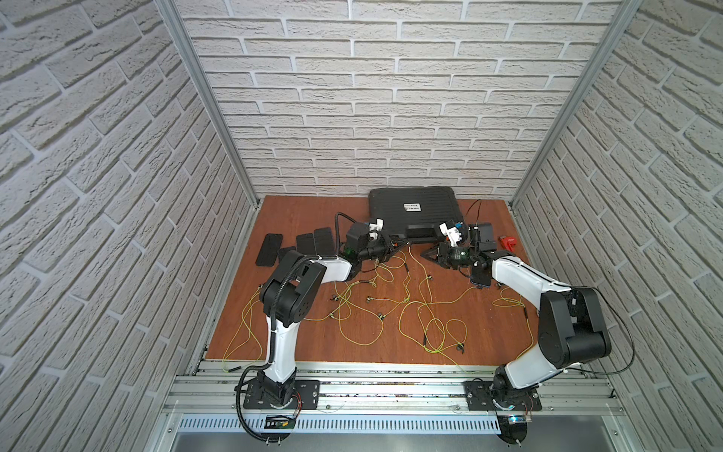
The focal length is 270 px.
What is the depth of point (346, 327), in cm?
88.2
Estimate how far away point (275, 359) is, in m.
0.607
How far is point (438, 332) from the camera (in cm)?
87.4
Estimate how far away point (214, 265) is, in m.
0.966
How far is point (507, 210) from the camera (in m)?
1.214
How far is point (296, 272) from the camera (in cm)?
60.3
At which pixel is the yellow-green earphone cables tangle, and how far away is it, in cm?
(402, 287), 96.8 cm
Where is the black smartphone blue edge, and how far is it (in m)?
(482, 272), 0.710 m
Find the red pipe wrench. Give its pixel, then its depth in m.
(508, 242), 1.090 m
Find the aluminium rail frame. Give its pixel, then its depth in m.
(370, 386), 0.787 m
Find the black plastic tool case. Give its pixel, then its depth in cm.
(409, 213), 110.5 cm
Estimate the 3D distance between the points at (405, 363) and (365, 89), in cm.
87.0
